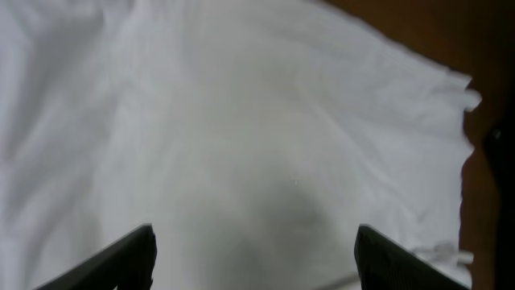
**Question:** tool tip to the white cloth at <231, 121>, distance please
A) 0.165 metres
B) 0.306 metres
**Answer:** A)

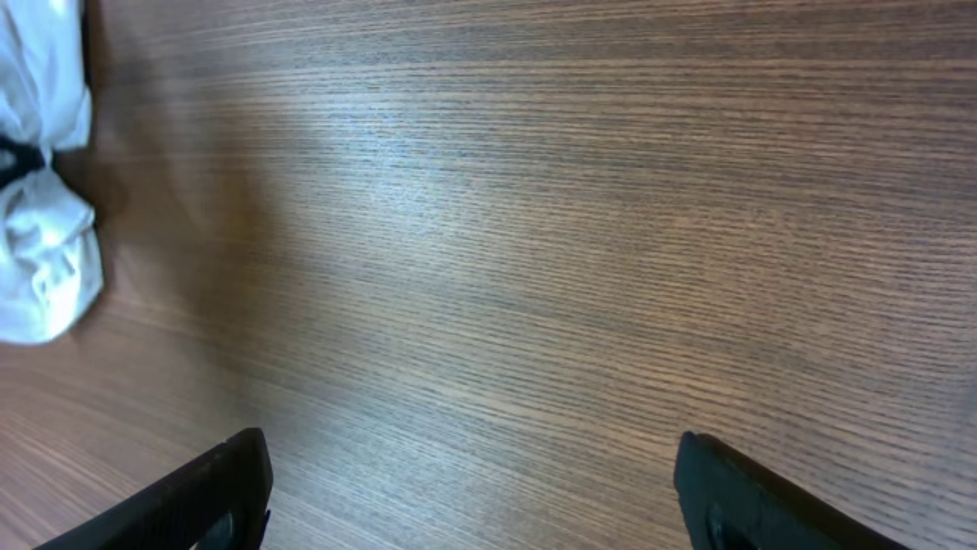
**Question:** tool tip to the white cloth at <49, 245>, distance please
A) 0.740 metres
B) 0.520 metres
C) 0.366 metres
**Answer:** C)

